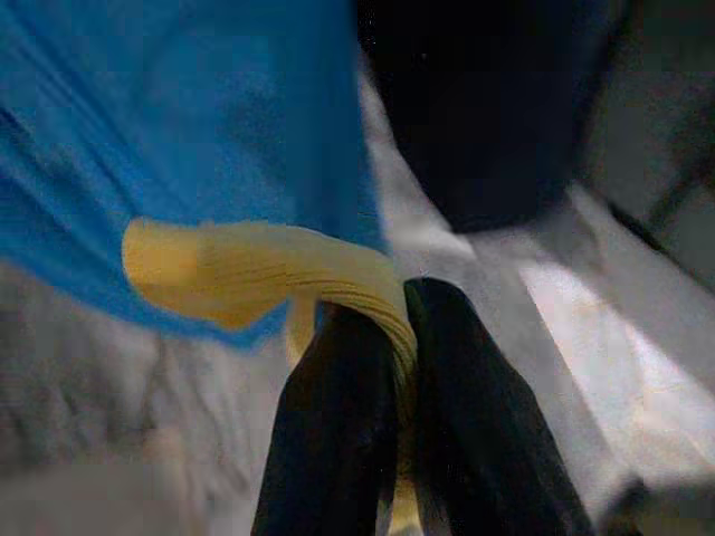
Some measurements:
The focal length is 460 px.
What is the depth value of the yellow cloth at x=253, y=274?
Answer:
3.0 inches
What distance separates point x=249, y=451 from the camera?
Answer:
24.9 inches
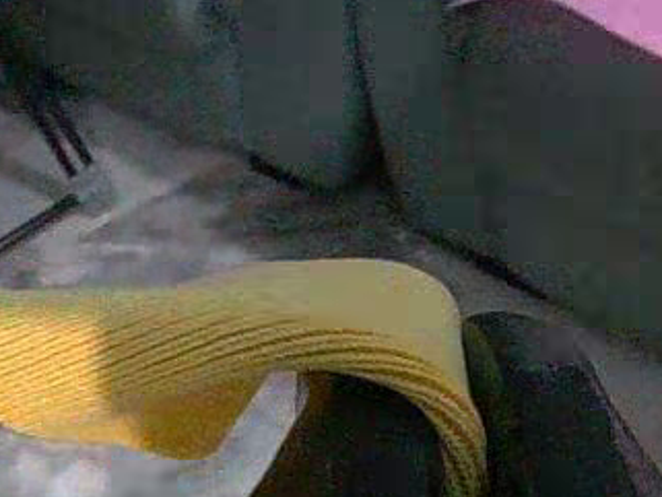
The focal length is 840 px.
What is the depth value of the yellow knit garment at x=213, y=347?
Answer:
2.8 inches
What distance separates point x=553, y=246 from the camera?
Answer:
35.3 inches
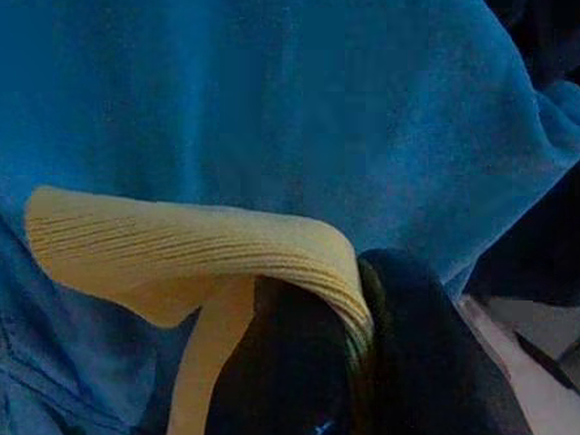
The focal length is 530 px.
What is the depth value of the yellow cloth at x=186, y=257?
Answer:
3.0 inches
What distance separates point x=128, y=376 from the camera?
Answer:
6.4 inches
